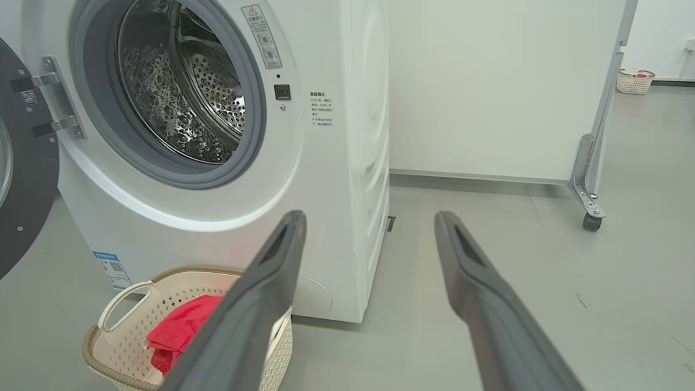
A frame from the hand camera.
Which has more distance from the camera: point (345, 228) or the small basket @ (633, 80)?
The small basket @ (633, 80)
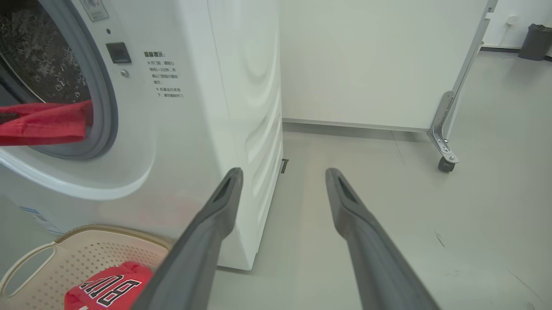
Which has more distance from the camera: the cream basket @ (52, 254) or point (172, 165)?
The cream basket @ (52, 254)
